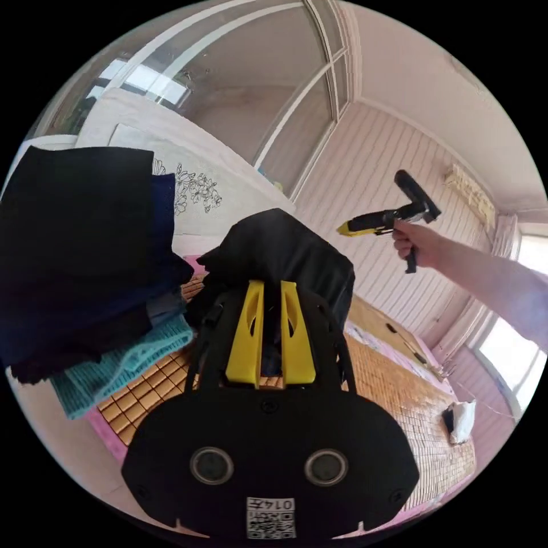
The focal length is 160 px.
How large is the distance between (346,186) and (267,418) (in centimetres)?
221.8

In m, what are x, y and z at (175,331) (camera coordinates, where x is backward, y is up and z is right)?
(-0.222, -0.085, -0.163)

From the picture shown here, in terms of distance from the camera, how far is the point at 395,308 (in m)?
1.720

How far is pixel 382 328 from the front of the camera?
3.916 ft

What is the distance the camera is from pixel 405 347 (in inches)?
41.43

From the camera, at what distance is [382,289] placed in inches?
68.99

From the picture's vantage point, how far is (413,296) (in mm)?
1601

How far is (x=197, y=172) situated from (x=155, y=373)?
0.744 meters

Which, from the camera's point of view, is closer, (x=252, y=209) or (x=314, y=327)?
(x=314, y=327)

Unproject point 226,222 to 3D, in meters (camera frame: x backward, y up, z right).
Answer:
(-0.915, 0.347, -0.303)

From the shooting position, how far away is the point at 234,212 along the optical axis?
93.7 cm

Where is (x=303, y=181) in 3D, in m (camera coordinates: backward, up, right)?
(-1.844, 1.266, 0.363)

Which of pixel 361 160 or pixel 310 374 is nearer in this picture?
pixel 310 374

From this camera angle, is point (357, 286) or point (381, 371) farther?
point (357, 286)

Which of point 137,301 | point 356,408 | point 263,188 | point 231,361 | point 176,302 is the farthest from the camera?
point 263,188

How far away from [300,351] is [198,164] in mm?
786

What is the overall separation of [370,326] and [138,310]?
1374mm

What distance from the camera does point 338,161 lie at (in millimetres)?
1635

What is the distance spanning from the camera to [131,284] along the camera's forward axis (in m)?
0.150

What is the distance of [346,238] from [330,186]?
69.4cm

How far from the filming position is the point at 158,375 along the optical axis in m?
0.246

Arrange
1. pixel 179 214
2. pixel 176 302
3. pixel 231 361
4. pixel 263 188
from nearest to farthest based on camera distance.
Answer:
pixel 231 361 < pixel 176 302 < pixel 179 214 < pixel 263 188

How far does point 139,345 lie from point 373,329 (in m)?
1.350
